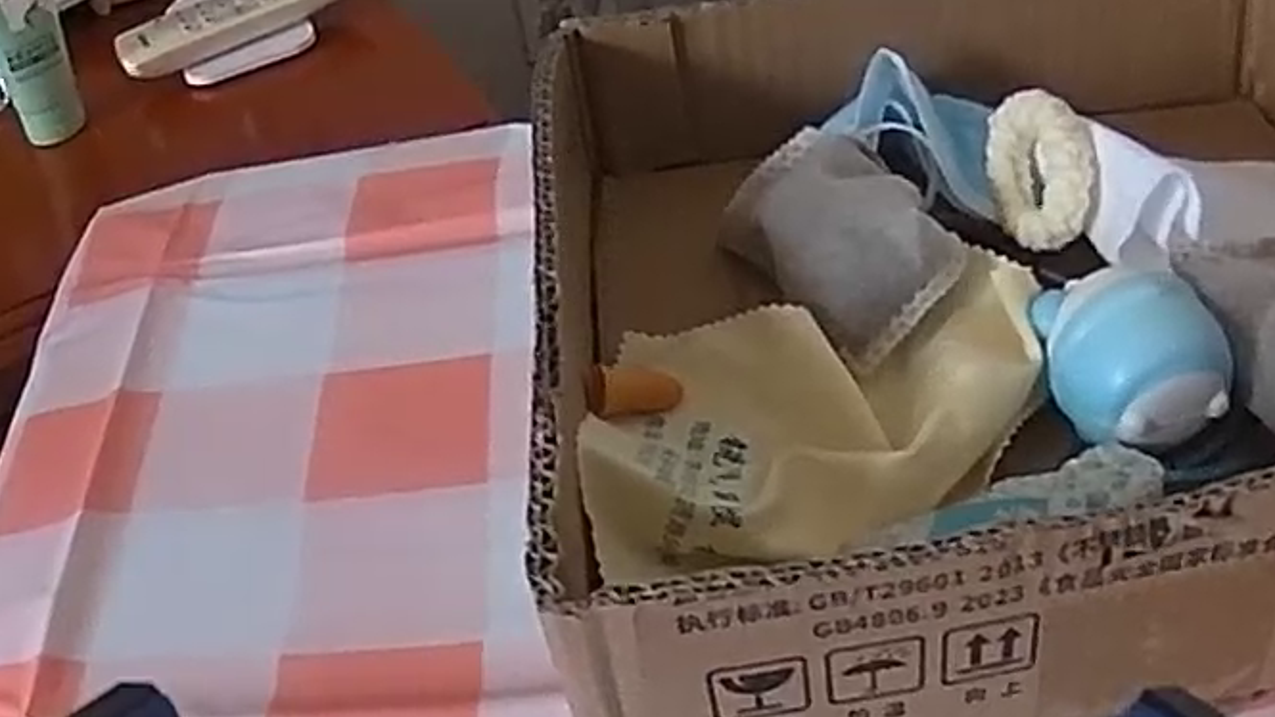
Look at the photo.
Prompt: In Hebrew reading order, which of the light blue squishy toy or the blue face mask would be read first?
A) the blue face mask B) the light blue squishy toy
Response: B)

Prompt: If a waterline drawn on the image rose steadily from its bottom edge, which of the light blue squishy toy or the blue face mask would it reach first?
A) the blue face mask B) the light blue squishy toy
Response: B)

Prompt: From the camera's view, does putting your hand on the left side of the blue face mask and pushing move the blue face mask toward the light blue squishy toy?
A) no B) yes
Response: B)

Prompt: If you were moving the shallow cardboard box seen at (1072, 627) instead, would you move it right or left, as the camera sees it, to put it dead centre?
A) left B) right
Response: A)

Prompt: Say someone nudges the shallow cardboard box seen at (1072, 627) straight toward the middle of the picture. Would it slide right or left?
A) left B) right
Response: A)

